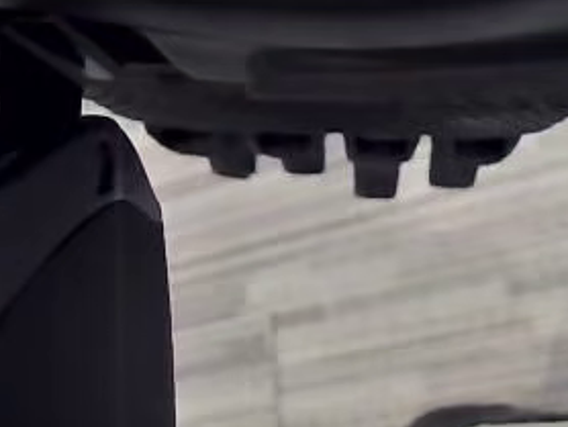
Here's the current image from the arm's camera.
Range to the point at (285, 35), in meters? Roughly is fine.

0.06 meters

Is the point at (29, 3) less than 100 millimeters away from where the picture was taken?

yes

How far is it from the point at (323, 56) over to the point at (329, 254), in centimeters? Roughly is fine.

60 centimeters

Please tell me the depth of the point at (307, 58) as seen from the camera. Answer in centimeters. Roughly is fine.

7 centimeters

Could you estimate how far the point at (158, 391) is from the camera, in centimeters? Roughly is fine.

9 centimeters

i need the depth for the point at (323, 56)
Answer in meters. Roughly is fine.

0.07 meters

